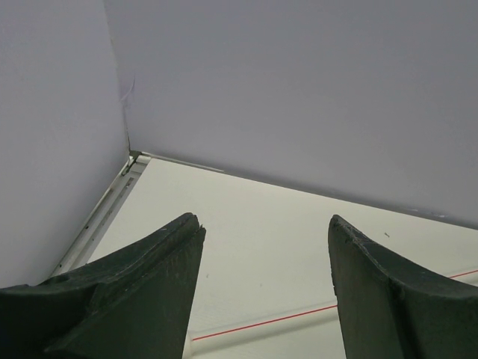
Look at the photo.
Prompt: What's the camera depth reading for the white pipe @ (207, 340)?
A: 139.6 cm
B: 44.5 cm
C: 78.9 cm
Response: B

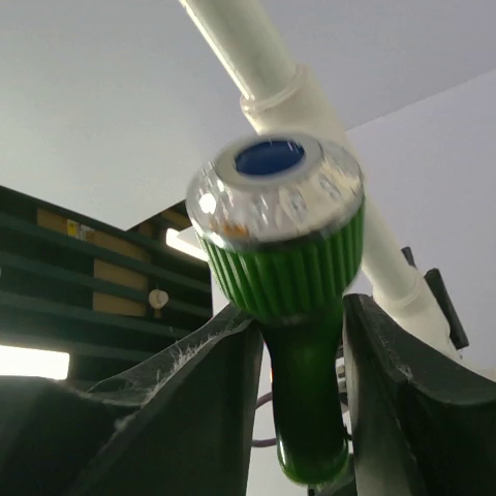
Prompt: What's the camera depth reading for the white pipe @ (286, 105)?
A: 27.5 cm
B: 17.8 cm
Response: B

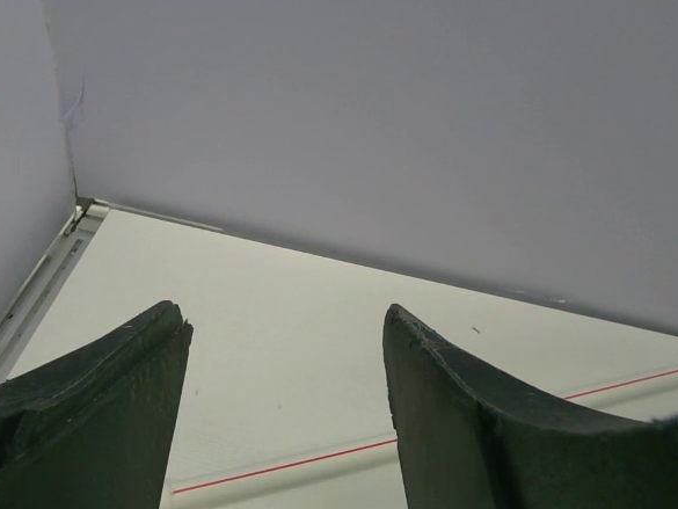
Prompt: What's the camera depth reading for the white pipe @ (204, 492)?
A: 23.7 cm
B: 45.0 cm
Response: B

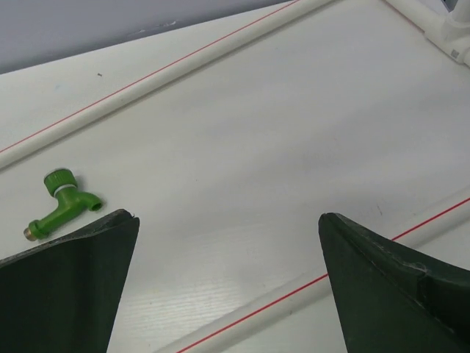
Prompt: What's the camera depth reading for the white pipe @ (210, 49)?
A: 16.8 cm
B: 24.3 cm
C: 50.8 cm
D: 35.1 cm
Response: C

